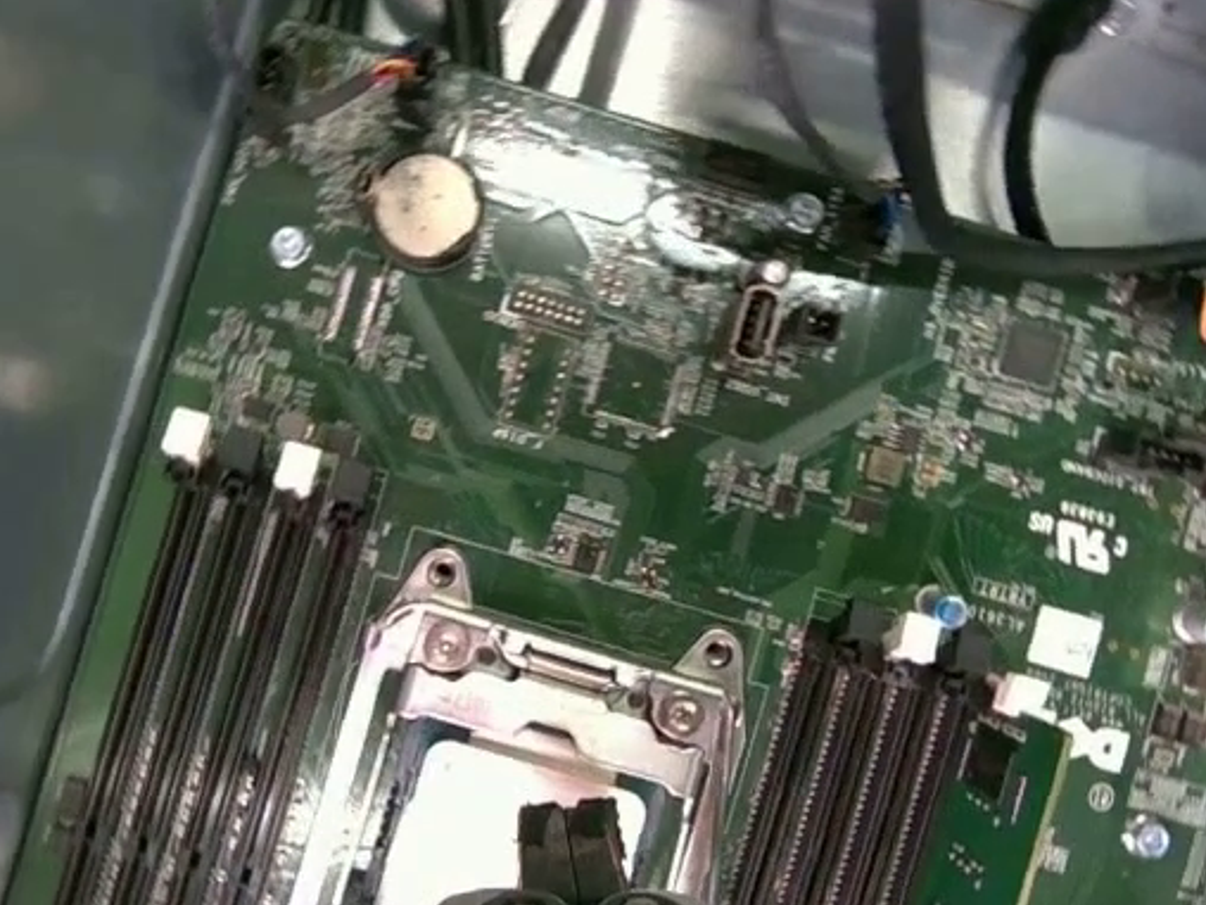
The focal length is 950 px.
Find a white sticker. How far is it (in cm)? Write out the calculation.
Pixel: (1064, 644)
Endpoints: (1034, 634), (1096, 650)
Size in pixels = √((1096 - 1034)² + (650 - 634)²) = 64 px
Actual size ≈ 1.3 cm
Distance from the camera = focal length · actual size / size in pixels = 950 · 1.3 / 64 = 19.3 cm
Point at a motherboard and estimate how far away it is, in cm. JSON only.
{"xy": [585, 464], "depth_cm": 18.4}
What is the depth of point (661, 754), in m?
0.176
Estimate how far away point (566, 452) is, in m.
0.184
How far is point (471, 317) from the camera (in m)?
0.184
